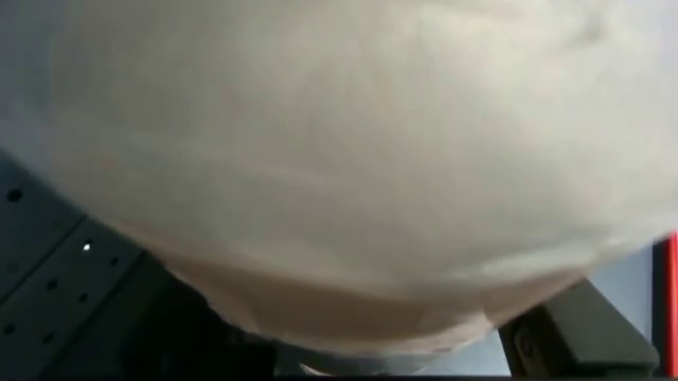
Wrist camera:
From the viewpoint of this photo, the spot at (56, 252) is 188 mm away.
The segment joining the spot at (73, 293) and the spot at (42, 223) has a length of 46 mm.
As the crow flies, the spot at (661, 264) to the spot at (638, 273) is 14 mm.
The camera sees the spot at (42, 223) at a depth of 179 mm.
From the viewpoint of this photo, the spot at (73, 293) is 199 mm away.
